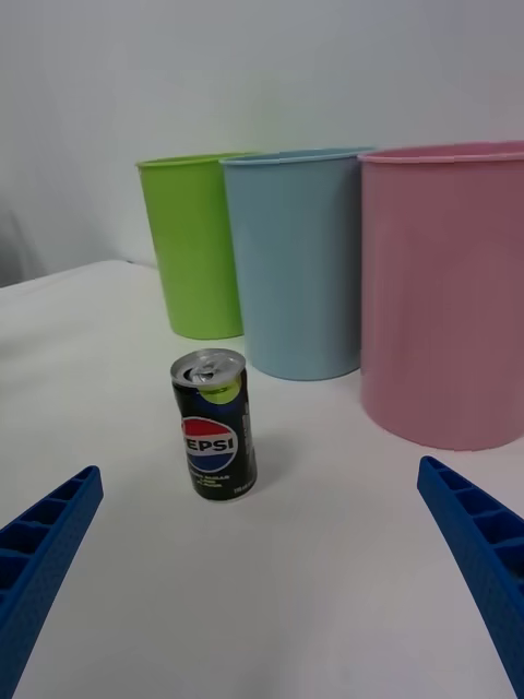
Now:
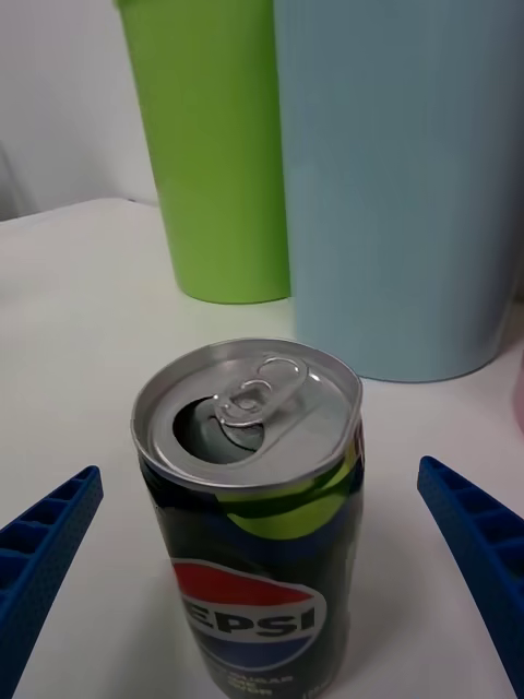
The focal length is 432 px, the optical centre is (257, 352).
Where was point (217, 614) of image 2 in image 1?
[199, 441]
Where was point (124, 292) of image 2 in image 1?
[133, 332]
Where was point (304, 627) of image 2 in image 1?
[229, 447]
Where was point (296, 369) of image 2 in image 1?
[225, 357]
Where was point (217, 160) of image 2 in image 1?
[196, 252]
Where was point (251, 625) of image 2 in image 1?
[211, 445]
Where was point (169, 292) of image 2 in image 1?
[164, 332]
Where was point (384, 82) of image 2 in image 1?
[275, 232]
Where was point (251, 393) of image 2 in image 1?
[210, 364]
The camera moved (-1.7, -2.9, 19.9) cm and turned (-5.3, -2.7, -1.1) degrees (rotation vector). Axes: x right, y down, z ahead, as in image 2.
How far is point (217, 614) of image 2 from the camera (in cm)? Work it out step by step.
In image 1: (199, 441)
Lens distortion: small
Corrected for the turn = (199, 441) rotated by (5.3, 2.7, 1.1) degrees = (219, 399)
Shift in y = 399 - 614 = -215 px
Pixels from centre = 399 - 352 = 47 px
Depth = (focal length · move down - pixels from centre · move ahead) / shift = (432 · (-2.9) - 47 · 19.9) / (-215) = (-1252.8 - 935.3) / (-215) = -2188.1 / (-215) = 10.2 cm
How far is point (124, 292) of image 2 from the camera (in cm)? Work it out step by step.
In image 1: (133, 332)
Lens distortion: small
Corrected for the turn = (133, 332) rotated by (5.3, 2.7, 1.1) degrees = (155, 290)
Shift in x = 155 - 124 = 31 px
Pixels from centre = 155 - 257 = -102 px
Depth = (focal length · move right - pixels from centre · move ahead) / shift = (432 · (-1.7) - (-102) · 19.9) / 31 = (-734.4 - (-2029.8)) / 31 = 1295.4 / 31 = 41.8 cm
